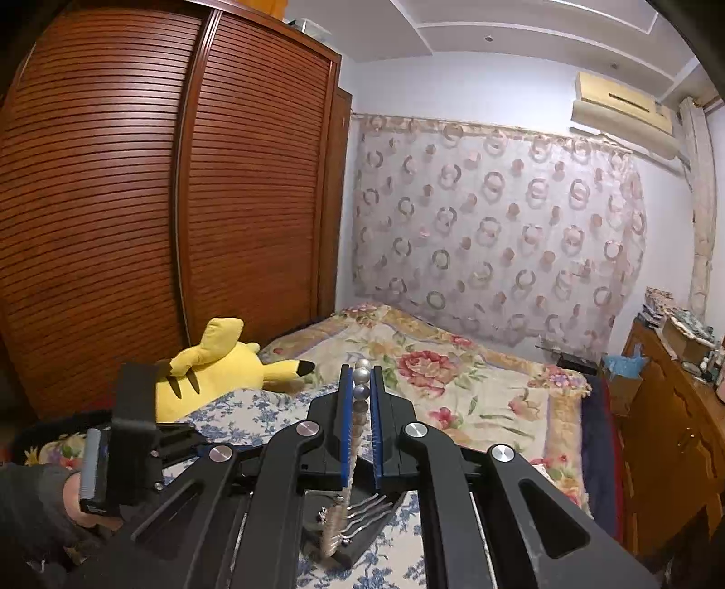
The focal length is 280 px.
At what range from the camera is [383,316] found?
4.786 ft

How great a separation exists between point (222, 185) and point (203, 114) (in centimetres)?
27.3

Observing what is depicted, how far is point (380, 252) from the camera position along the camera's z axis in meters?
2.246

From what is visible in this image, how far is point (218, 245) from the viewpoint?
0.880 meters

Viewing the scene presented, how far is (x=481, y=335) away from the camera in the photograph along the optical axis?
1.983 metres

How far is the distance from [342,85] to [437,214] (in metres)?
1.515

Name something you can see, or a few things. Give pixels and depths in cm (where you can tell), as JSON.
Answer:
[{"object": "pearl necklace", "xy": [361, 385]}, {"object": "wooden wardrobe", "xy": [159, 204], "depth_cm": 66.7}]

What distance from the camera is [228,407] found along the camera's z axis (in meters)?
0.460

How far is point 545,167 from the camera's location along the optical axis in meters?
1.414

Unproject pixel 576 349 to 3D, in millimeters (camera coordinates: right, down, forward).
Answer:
(1567, 317, 1570)

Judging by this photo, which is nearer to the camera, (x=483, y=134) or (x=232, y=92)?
(x=232, y=92)

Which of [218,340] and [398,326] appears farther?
[398,326]

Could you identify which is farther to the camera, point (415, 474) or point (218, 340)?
point (218, 340)

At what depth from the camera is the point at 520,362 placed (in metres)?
1.180

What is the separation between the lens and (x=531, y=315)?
1.739 meters

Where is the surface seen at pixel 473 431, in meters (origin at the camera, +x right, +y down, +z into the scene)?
(0.367, 0.411, 0.793)

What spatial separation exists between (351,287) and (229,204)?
65.82 inches

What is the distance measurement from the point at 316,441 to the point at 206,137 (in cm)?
98.6
